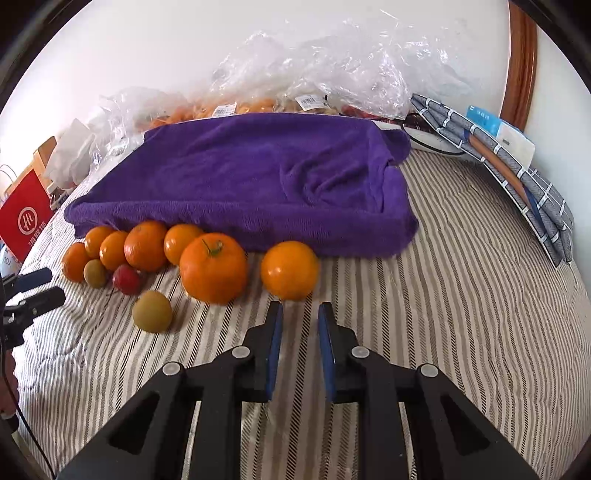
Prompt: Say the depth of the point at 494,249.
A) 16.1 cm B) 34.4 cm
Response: A) 16.1 cm

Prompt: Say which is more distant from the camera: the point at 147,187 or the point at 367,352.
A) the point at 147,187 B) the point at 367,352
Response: A) the point at 147,187

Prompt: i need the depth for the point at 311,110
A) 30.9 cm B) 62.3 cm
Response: A) 30.9 cm

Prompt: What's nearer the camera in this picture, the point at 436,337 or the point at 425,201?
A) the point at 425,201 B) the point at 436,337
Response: B) the point at 436,337

